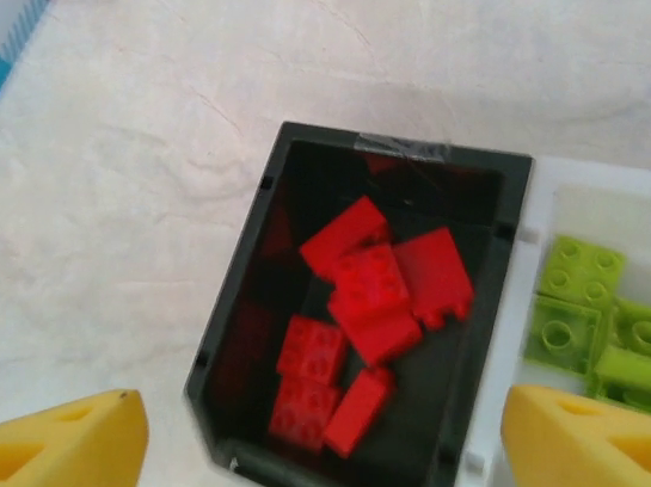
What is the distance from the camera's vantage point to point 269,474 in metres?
0.229

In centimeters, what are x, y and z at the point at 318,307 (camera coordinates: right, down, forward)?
(-0.4, 3.8, 27.9)

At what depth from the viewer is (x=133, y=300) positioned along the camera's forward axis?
0.333 metres

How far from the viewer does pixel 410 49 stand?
1.041ft

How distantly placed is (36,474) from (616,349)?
204 mm

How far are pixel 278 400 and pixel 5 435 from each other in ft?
0.637

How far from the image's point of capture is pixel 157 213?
13.68 inches

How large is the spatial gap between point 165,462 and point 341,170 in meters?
0.211

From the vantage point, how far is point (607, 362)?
7.63 inches

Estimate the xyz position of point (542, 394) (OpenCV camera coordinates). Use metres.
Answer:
(0.039, 0.027, 0.085)

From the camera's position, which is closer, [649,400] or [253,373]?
[649,400]

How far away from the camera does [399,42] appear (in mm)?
322

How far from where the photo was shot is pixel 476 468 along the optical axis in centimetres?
16.9

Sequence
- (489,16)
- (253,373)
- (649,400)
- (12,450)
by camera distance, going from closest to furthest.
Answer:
1. (12,450)
2. (649,400)
3. (253,373)
4. (489,16)

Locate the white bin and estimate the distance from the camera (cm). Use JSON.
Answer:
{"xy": [608, 180], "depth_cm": 18.3}

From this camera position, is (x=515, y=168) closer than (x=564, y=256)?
Yes

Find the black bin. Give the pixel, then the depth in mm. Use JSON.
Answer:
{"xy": [239, 307], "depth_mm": 223}

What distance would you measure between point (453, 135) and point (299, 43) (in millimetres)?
142

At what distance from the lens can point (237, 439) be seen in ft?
0.778
